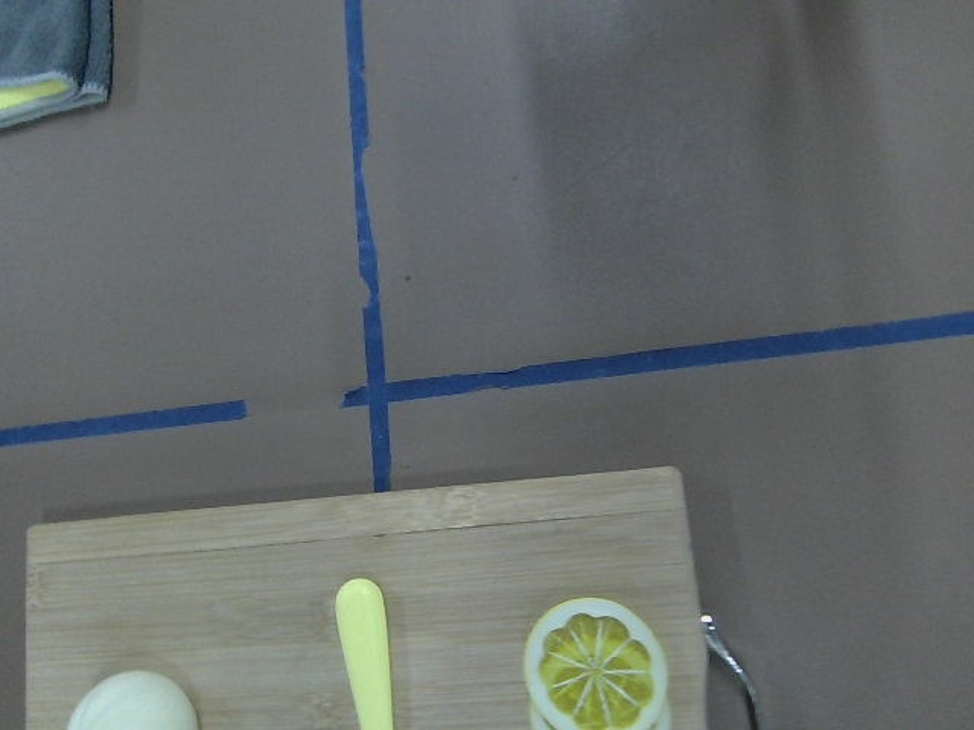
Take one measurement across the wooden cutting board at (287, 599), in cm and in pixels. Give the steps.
True span ≈ 33.1 cm
Endpoints: (28, 599), (696, 599)
Span in pixels = 696 - 28 = 668 px
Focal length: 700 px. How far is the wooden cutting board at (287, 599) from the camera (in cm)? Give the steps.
Depth = focal length × true span / span in pixels = 700 × 33.1 / 668 = 34.7 cm
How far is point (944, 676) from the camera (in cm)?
29.1
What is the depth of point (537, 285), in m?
0.346
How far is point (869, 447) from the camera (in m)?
0.309
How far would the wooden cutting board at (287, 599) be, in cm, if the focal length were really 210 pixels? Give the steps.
Depth = focal length × true span / span in pixels = 210 × 33.1 / 668 = 10.4 cm
